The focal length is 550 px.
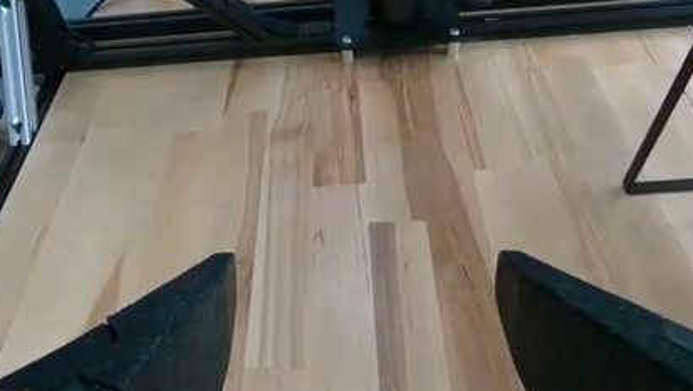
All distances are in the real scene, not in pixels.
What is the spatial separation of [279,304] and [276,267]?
31 millimetres

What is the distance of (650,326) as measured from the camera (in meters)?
0.07

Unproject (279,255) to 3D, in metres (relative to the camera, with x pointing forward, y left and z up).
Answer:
(0.413, 0.051, -0.046)

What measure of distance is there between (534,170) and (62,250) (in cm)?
38.9

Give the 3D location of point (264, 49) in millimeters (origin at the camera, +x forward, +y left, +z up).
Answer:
(565, 87, 154)

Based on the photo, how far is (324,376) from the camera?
0.35 m

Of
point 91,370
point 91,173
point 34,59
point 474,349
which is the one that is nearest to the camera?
point 91,370

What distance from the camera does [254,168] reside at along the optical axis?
1.541 ft

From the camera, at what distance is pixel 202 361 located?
0.08m

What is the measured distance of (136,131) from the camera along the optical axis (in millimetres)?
509

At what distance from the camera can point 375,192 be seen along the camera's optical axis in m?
0.45

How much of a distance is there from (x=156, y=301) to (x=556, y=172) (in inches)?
16.57

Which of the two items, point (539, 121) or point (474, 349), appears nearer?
point (474, 349)

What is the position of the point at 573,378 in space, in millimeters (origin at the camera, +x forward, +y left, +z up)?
(81, -33, -27)

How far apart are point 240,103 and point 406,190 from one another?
0.19 meters

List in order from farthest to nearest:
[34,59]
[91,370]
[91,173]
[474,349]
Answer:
1. [34,59]
2. [91,173]
3. [474,349]
4. [91,370]

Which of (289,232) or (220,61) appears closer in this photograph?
(289,232)

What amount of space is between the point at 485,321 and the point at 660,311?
11.5 cm

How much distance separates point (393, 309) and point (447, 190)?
115 millimetres

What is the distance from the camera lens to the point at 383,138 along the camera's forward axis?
1.590 feet

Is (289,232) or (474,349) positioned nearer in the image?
(474,349)

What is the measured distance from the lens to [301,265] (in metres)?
0.41

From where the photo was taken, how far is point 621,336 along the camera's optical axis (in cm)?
7.1
